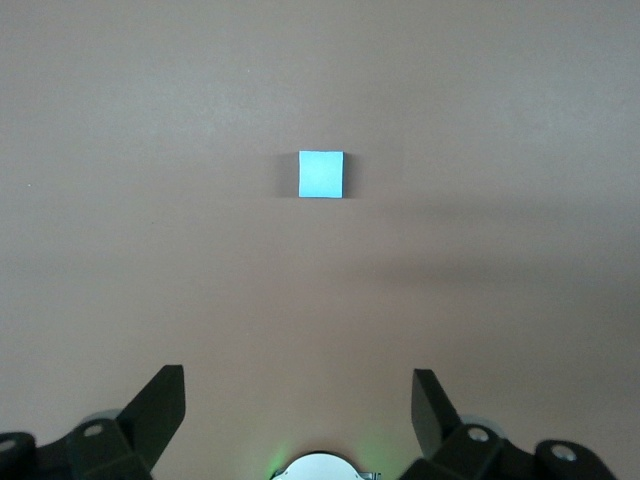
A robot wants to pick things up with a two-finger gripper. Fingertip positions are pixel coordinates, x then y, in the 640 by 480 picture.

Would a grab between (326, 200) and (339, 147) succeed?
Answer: Yes

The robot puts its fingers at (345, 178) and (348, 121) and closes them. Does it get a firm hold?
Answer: No

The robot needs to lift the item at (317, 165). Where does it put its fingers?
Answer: [[295, 173], [349, 174]]

